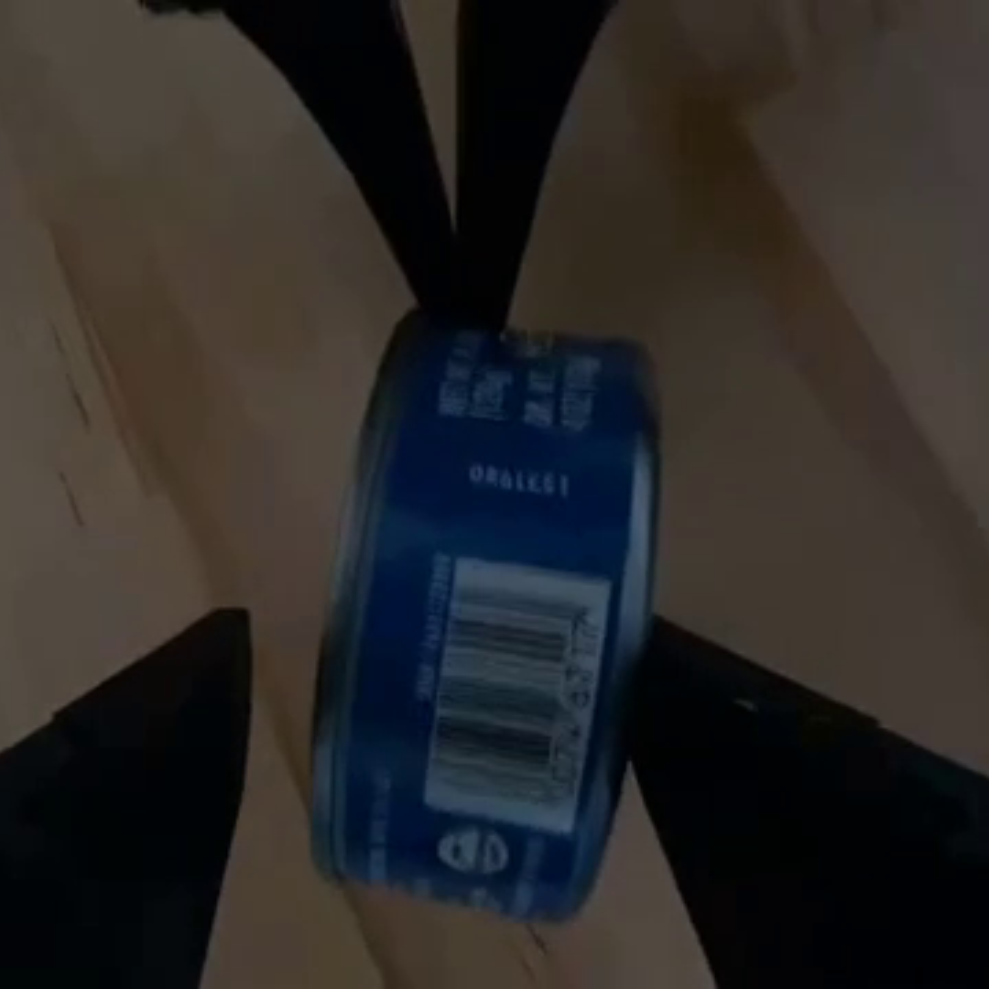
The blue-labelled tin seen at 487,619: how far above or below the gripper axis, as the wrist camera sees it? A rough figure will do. up by 0.01 m
